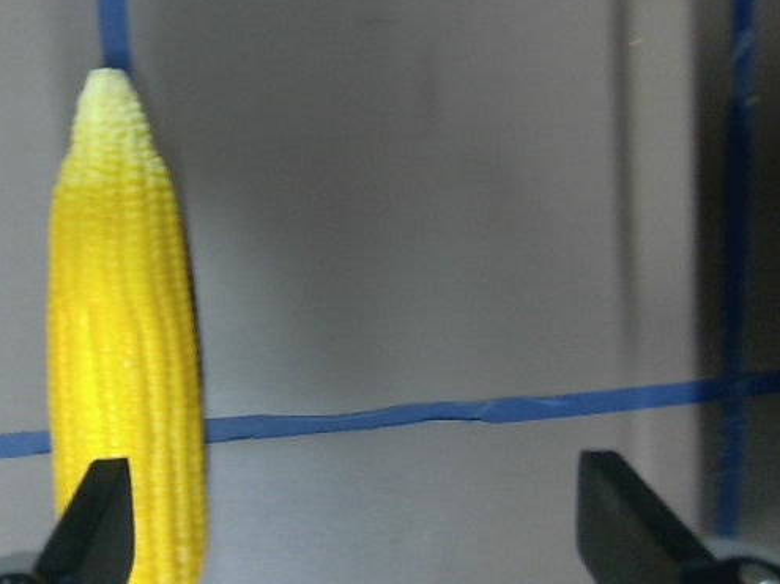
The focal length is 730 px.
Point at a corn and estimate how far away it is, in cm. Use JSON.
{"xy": [122, 340], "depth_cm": 24.2}
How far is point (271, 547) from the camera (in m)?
0.284
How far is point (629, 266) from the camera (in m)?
0.277
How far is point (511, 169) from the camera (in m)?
0.268
